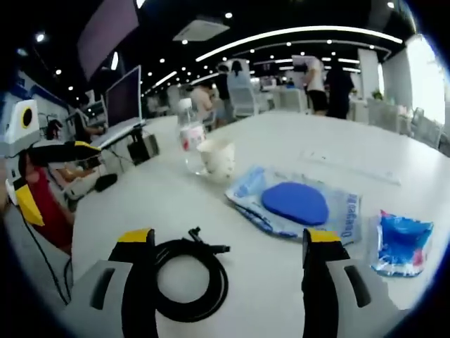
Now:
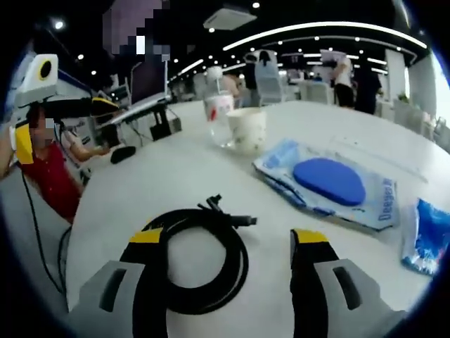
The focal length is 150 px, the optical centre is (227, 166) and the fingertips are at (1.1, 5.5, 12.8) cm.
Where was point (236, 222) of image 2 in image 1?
[214, 250]
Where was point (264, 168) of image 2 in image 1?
[235, 198]
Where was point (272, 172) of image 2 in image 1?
[242, 202]
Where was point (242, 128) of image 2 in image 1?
[213, 162]
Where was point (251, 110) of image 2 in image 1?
[220, 144]
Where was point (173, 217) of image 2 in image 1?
[162, 247]
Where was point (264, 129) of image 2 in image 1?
[232, 161]
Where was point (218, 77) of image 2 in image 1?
[188, 108]
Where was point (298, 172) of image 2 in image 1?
[266, 199]
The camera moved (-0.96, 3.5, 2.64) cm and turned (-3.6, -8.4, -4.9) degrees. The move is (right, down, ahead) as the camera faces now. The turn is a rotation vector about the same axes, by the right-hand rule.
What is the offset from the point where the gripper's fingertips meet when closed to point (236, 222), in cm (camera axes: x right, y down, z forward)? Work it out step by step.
Match in image 1: (214, 250)
Lens distortion: too large to triangulate
Estimated depth ≈ 12.8 cm
Right of the camera ≈ 0.8 cm
Down from the camera ≈ 5.1 cm
Offset = (right, down, depth) − fingertips = (0.8, 5.1, 12.8) − (1.1, 5.5, 12.8) = (-0.3, -0.4, 0.0) cm
Would closing now pinch that exact spot? yes
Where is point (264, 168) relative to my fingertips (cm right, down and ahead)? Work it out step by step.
Match in image 1: (235, 198)
Lens distortion: small
With the camera's turn undone = (235, 198) rotated by (3.6, 8.4, 4.9) degrees = (255, 190)
Shift in y = 190 − 168 = 22 px
Pixels from centre = 190 − 166 = 24 px
Depth = (focal length × move down − pixels from centre × move ahead) / shift = (150 × 3.5 − 24 × 2.64) / 22 = (525 − 63.36) / 22 = 461.64 / 22 = 21.0 cm
Right of the camera ≈ 5.3 cm
Down from the camera ≈ 0.4 cm
Offset = (right, down, depth) − fingertips = (5.3, 0.4, 21.0) − (1.1, 5.5, 12.8) = (4.2, -5.1, 8.2) cm
Would closing now pinch that exact spot? no
